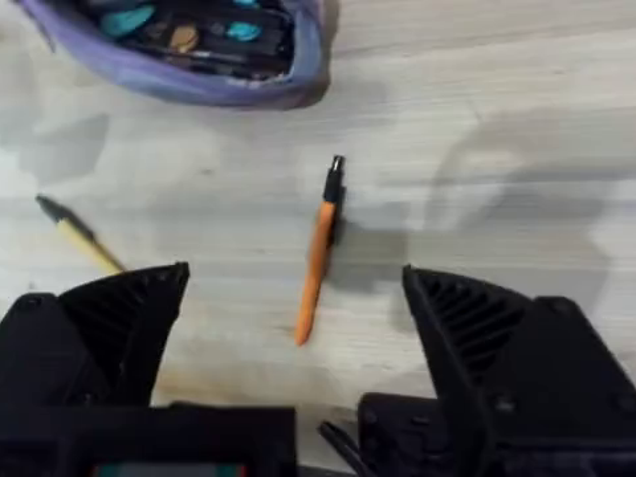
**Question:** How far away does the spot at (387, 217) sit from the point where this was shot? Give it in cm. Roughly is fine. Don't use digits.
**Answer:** Thirty-five centimetres

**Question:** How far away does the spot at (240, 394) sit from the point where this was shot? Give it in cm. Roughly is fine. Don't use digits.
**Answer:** Forty centimetres

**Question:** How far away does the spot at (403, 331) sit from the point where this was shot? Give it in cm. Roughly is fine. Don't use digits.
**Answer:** Thirty-six centimetres

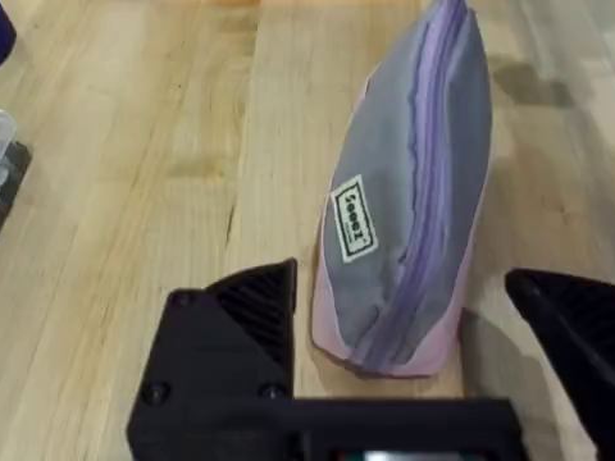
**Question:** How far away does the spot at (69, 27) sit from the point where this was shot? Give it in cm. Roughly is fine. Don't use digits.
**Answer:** Thirty-eight centimetres

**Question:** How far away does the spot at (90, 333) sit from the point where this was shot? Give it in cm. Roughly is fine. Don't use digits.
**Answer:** Twenty-five centimetres

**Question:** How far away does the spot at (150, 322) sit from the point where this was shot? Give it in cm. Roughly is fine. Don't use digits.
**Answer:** Twenty-five centimetres

